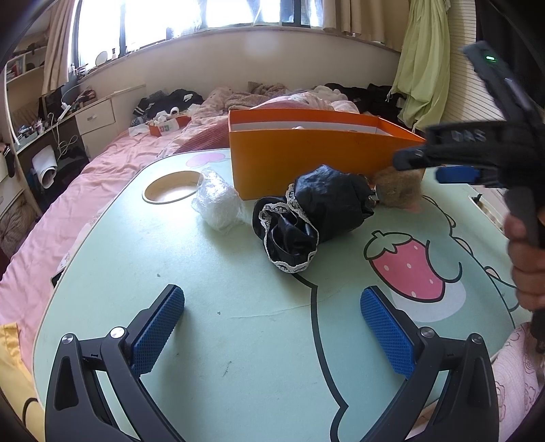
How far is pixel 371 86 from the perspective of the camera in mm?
1015

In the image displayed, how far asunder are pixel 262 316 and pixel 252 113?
0.249 meters

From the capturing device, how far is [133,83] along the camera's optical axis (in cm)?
97.3

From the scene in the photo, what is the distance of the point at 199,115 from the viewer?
916 mm

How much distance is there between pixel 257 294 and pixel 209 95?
1.387 metres

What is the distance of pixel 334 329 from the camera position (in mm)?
102

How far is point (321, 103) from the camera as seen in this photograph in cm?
58.7

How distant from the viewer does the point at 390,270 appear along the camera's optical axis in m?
0.132

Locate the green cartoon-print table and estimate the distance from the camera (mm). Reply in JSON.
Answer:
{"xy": [211, 339], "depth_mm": 98}

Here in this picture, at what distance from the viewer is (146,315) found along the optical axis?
75 mm

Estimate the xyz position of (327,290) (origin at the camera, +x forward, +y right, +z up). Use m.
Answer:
(0.122, 0.035, -0.039)

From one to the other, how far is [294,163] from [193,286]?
0.130 meters

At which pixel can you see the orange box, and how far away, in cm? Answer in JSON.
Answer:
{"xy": [307, 153], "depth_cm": 17.3}

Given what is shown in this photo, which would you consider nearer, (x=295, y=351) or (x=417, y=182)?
(x=295, y=351)

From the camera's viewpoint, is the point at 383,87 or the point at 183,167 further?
the point at 383,87

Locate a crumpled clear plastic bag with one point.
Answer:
(218, 200)

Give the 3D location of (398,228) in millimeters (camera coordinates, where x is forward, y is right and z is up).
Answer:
(166, 116, -1)

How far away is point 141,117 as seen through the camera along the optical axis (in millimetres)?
1025

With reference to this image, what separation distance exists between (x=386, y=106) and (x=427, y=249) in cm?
122.8

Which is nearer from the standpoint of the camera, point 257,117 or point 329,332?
point 329,332
